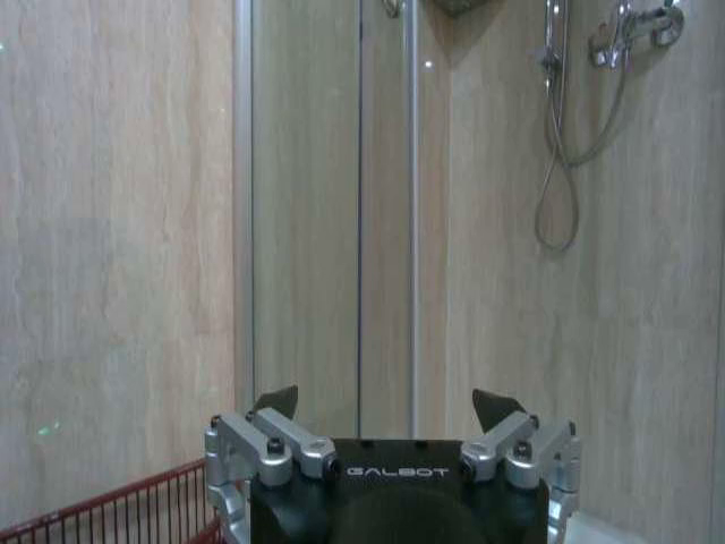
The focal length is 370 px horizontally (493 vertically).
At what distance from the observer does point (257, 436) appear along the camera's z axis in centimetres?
14.4

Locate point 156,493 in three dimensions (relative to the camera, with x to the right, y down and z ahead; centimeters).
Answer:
(-41.9, 32.7, 73.7)

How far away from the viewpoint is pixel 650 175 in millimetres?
985

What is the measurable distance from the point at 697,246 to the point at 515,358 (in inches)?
20.36

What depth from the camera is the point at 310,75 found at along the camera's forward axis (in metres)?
0.67

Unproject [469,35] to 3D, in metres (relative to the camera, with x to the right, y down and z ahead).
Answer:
(0.375, -0.656, 1.355)

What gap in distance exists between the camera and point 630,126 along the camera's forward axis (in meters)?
1.02

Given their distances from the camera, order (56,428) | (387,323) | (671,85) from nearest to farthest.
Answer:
1. (387,323)
2. (56,428)
3. (671,85)

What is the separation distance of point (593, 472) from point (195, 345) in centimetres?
110.5

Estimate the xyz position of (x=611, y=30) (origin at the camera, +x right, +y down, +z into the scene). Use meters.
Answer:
(0.680, -0.511, 1.030)

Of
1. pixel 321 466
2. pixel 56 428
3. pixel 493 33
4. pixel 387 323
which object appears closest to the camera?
pixel 321 466

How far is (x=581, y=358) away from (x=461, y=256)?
46.1cm

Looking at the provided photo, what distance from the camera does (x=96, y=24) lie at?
659mm

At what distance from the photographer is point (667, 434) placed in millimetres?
952

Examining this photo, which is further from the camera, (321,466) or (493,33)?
(493,33)

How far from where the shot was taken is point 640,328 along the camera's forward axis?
0.99 m

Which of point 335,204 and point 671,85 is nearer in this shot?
point 335,204

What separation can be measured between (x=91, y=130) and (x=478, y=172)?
111.2 centimetres

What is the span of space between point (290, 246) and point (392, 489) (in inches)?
23.50

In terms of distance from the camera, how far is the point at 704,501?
0.90 m

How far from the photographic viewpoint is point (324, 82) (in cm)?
64.6

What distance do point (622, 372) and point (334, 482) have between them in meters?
1.16
